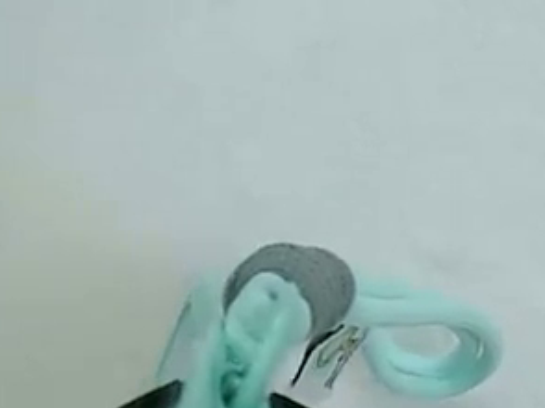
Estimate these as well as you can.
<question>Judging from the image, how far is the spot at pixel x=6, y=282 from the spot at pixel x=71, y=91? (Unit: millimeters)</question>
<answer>The Euclidean distance from the spot at pixel x=6, y=282 to the spot at pixel x=71, y=91 measures 73 millimeters.</answer>
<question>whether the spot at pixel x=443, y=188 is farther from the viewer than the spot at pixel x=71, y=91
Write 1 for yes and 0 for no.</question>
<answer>0</answer>
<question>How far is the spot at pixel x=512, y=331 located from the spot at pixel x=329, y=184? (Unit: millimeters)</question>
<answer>distance from the spot at pixel x=512, y=331 to the spot at pixel x=329, y=184 is roughly 72 millimeters</answer>
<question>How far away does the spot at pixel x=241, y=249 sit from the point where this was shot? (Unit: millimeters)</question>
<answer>The distance between the lens and the spot at pixel x=241, y=249 is 275 millimeters.</answer>
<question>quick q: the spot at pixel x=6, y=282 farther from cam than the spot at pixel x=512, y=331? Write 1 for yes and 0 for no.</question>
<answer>1</answer>
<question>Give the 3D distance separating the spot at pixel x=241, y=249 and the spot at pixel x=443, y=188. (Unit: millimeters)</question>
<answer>The 3D distance between the spot at pixel x=241, y=249 and the spot at pixel x=443, y=188 comes to 67 millimeters.</answer>
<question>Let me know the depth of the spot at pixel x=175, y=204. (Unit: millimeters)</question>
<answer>From the lens, the spot at pixel x=175, y=204 is about 284 millimeters away.</answer>
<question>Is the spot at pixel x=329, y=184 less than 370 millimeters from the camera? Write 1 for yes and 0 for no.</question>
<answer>1</answer>
